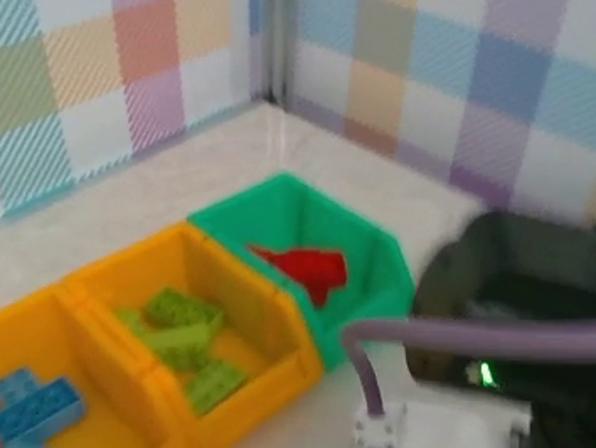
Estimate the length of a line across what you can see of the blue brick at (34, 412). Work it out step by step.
Real size ≈ 3.6 cm
Edges: (25, 396), (49, 437)
Size in the image = √((49 - 25)² + (437 - 396)²) = 48 px
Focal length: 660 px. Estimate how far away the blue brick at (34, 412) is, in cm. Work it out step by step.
Depth = focal length × real size / size in the image = 660 × 3.6 / 48 = 49.5 cm
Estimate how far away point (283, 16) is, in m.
0.91
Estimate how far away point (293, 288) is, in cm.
51.8
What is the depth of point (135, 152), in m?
0.84
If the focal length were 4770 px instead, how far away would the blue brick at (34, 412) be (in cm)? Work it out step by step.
Depth = focal length × real size / size in the image = 4770 × 3.6 / 48 = 357.8 cm
